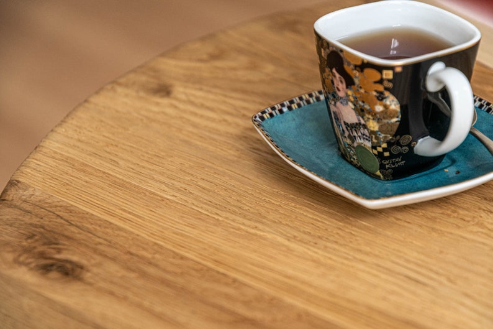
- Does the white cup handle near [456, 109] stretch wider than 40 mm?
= no
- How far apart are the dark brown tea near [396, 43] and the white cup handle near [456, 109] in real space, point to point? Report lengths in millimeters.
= 63
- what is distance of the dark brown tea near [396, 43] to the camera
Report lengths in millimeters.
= 456
